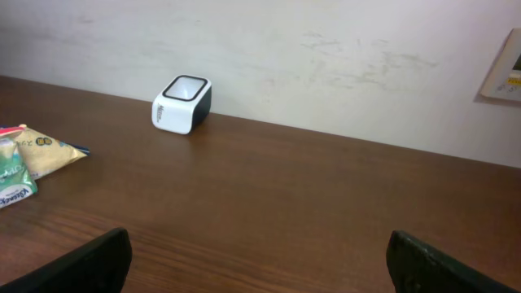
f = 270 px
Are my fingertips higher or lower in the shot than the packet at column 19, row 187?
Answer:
In the shot, the fingertips appear lower than the packet at column 19, row 187.
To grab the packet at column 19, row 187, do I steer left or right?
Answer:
For the packet at column 19, row 187, it's left.
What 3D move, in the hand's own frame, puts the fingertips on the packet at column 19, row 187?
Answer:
Shift 299 millimeters to the left, 112 millimeters down and 201 millimeters forward.
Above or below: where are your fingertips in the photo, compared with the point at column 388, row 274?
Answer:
The fingertips appear above the point at column 388, row 274 in the photo.
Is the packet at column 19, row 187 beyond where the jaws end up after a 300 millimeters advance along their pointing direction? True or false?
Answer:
false
